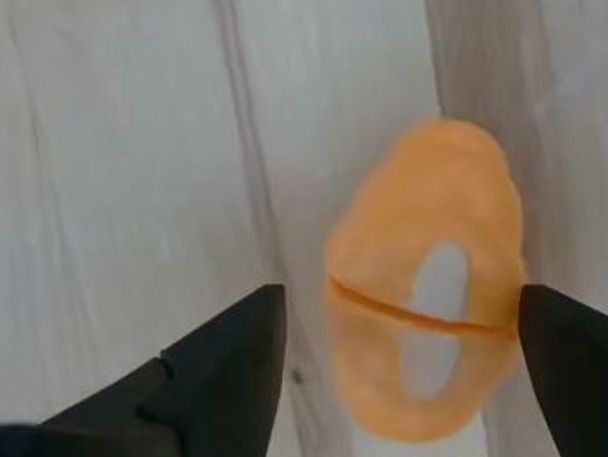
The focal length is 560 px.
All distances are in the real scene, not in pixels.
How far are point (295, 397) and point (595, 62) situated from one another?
11.2cm

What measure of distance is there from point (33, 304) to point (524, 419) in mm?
131

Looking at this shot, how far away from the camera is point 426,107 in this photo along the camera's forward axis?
13.2 cm

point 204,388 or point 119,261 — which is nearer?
point 204,388

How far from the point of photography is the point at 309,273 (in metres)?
0.14

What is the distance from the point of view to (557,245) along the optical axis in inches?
5.27

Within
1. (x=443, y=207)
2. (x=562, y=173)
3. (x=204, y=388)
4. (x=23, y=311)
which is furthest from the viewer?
(x=23, y=311)

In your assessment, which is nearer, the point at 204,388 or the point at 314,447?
the point at 204,388

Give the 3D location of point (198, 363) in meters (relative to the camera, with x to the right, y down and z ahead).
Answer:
(-0.014, 0.018, 0.075)

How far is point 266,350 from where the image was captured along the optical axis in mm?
92

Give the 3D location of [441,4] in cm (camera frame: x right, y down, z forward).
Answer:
(3.2, -5.3, 12.7)

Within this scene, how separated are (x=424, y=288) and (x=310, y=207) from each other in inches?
1.58

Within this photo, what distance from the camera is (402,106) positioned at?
13.2cm

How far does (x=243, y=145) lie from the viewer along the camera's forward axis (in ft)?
0.45

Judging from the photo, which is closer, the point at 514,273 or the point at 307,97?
the point at 514,273

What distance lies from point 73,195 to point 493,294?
0.340ft

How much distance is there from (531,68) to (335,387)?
0.307 ft

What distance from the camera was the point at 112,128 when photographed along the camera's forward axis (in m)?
0.14

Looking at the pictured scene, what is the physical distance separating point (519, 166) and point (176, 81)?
0.280 feet

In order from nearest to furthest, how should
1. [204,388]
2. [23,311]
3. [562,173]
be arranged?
[204,388] → [562,173] → [23,311]

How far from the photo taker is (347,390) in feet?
0.40

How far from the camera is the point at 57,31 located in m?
0.14

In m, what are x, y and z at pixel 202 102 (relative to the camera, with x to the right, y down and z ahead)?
(-0.024, -0.030, 0.137)
